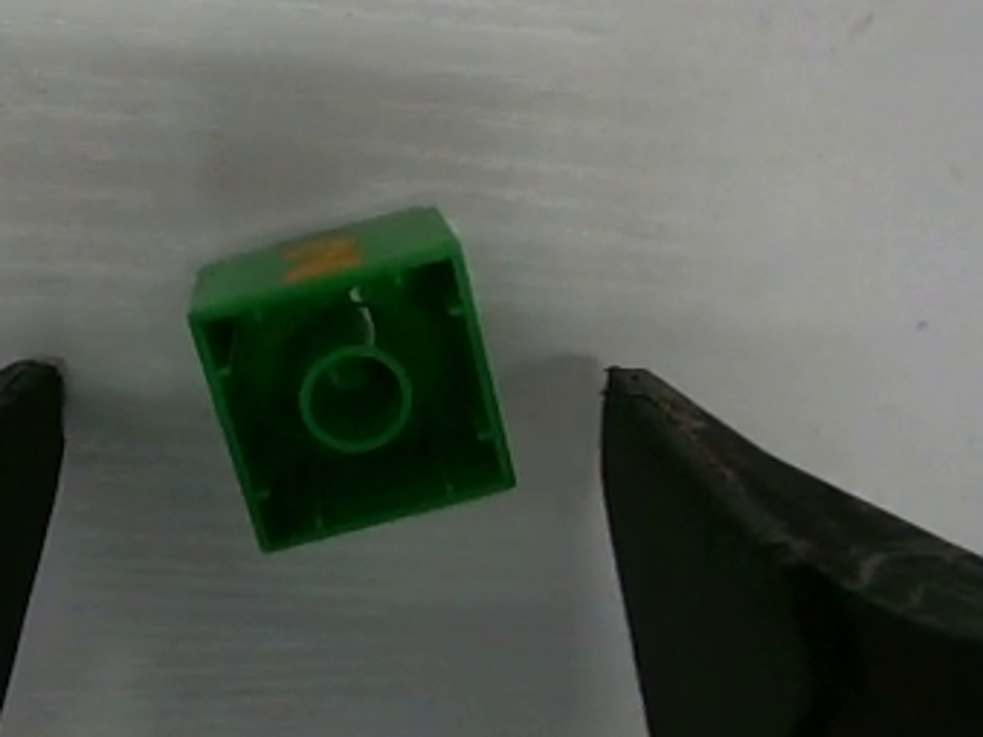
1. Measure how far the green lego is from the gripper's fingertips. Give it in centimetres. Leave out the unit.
1.9
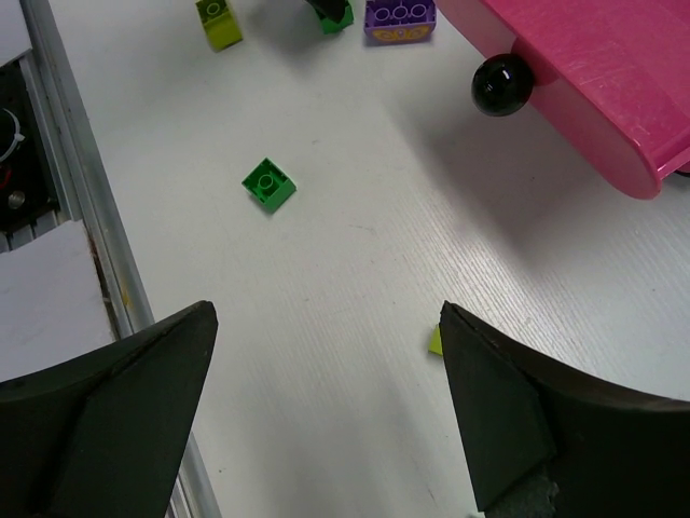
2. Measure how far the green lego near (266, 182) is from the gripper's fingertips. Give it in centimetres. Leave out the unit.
24.5
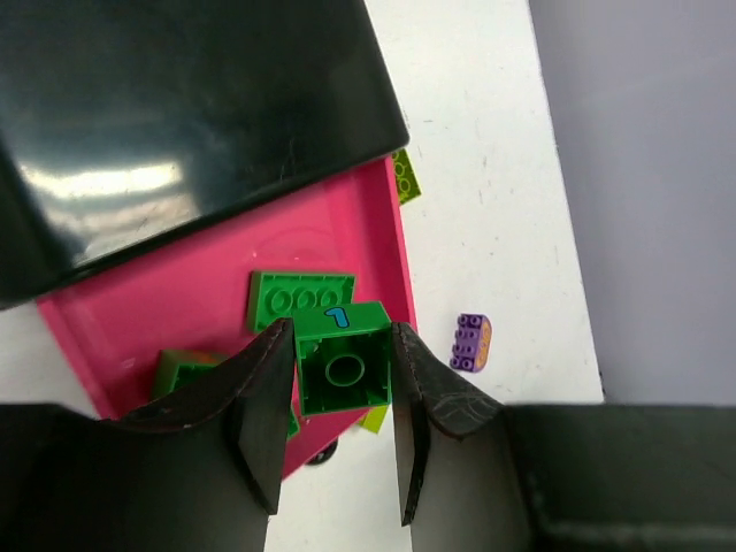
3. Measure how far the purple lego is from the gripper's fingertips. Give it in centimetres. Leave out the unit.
36.3
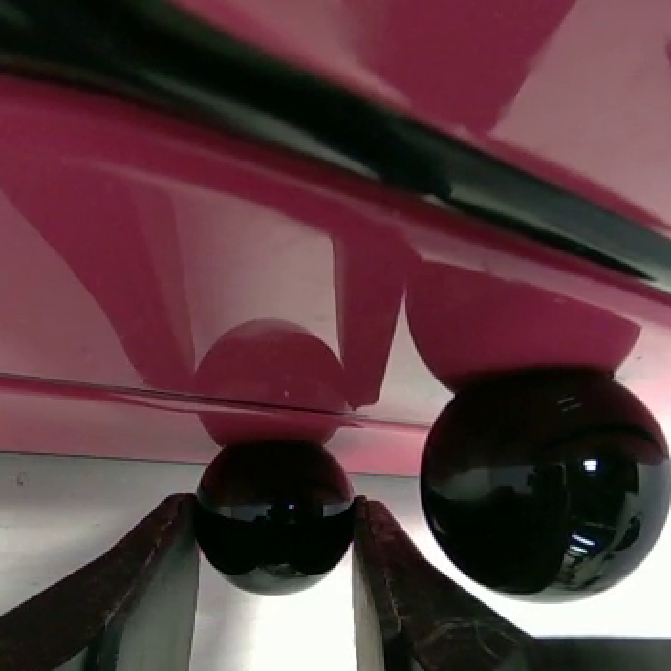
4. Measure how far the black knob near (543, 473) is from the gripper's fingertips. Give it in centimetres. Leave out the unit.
7.0
